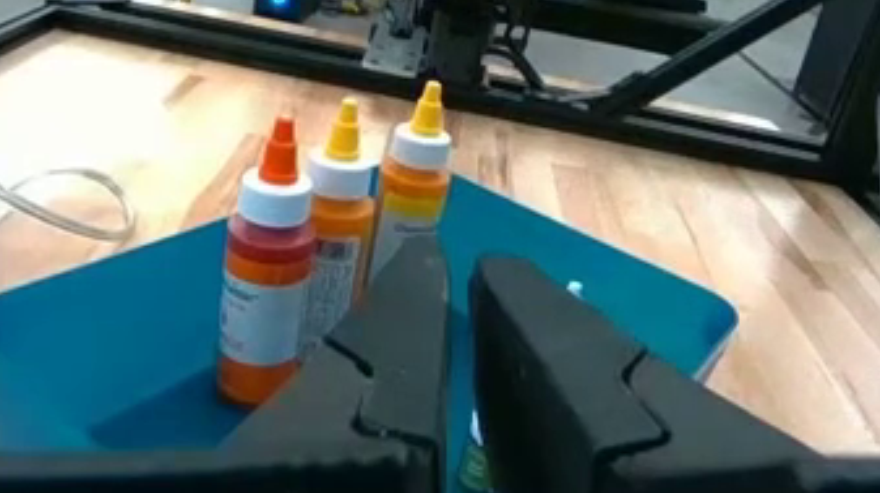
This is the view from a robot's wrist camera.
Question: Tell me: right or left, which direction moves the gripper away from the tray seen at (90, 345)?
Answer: Right.

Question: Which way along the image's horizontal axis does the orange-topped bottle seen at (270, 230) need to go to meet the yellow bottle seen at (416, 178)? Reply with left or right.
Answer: Right.

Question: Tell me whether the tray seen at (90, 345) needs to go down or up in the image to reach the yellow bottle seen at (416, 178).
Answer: Up.

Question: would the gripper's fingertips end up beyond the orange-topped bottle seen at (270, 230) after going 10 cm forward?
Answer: No.

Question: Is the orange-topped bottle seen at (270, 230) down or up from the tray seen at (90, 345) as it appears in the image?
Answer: Up.

